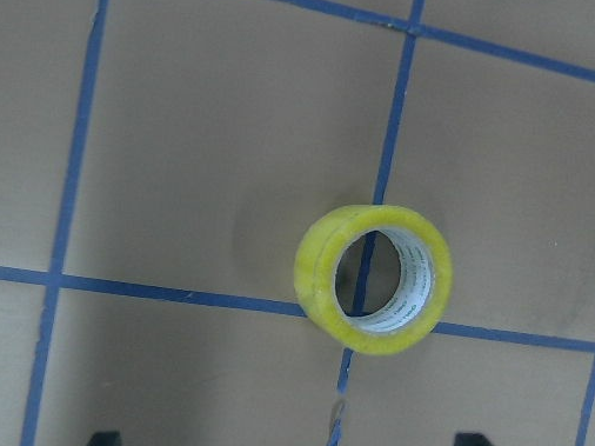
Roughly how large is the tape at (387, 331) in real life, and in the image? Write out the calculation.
True size: about 11.9 cm
Edges: (294, 280), (450, 280)
Apparent size = 450 - 294 = 156 px
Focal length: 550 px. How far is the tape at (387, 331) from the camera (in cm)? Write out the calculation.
Distance = focal length * true size / apparent size = 550 * 11.9 / 156 = 42.0 cm
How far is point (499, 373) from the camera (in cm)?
48.7
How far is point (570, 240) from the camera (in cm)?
48.8
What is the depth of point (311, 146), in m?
0.435
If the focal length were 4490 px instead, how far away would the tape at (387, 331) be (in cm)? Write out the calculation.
Distance = focal length * true size / apparent size = 4490 * 11.9 / 156 = 342.5 cm
